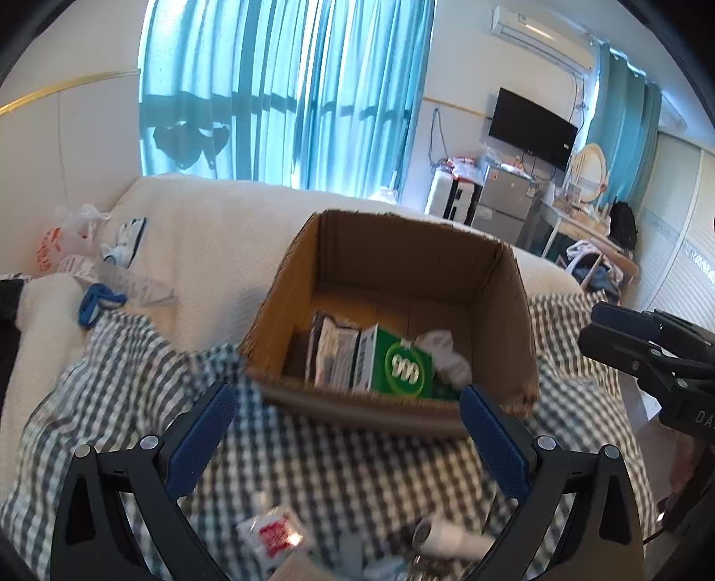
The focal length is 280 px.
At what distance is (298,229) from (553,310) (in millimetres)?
493

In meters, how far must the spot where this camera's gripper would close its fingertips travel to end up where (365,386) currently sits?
0.12

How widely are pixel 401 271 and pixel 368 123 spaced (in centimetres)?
192.0

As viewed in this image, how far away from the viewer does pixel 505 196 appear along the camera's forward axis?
1.46m

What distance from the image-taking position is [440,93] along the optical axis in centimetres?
142.5

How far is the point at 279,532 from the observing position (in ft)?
0.63

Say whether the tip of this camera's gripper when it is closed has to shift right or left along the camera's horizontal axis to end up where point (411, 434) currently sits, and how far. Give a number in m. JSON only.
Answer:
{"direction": "right", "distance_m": 0.073}

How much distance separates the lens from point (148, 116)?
613mm

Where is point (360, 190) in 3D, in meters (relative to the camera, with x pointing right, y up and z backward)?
(0.109, 0.940, -2.113)

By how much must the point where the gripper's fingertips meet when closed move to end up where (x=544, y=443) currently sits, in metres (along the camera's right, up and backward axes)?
(0.059, -0.007, 0.072)

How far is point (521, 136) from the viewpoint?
4.498 ft

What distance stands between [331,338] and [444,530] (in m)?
0.25

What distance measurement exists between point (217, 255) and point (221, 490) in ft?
1.26

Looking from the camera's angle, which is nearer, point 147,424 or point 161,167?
point 147,424

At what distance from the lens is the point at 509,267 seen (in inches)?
11.37

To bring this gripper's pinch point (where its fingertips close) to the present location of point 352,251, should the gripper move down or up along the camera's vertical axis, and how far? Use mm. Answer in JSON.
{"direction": "up", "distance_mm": 107}

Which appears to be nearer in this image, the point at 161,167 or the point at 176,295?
the point at 176,295

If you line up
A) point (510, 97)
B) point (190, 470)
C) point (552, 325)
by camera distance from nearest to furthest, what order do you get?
point (190, 470)
point (552, 325)
point (510, 97)

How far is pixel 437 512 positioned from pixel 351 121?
88.05 inches

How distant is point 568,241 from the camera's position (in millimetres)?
1383

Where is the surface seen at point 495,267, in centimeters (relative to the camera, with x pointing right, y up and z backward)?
(19.7, 5.1, -32.6)

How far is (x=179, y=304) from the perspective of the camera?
1.273 ft

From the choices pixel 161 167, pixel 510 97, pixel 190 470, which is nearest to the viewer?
pixel 190 470

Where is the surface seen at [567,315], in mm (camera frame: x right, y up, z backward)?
(378, -17, -361)

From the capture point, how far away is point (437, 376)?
0.31 metres

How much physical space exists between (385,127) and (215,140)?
132.4 cm
